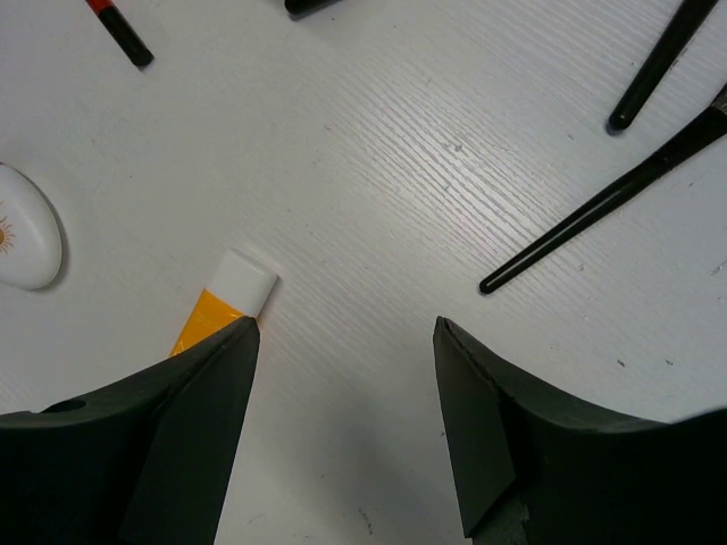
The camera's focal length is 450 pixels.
Which direction, as seen by the camera, would carry the orange white-capped tube at [241, 284] toward the thin brush handle at [708, 127] rather than away from it: right or left?
Options: left | right
right
If you pan a magnifier upward starting at the photo's bottom edge, which of the thin brush handle at [708, 127] or the red-black lip stick at [119, 28] does it pass over first?
Options: the thin brush handle | the red-black lip stick
the thin brush handle
Seen from the camera, does reaching the orange white-capped tube at [241, 284] from its right put the hand between the red-black lip stick at [119, 28] and the orange white-capped tube at [241, 284]?
Options: yes | no
no
A tray lid slides in from the camera's right side. Which is hidden last: the red-black lip stick at [119, 28] or the thin brush handle at [708, 127]?
Options: the red-black lip stick | the thin brush handle
the red-black lip stick
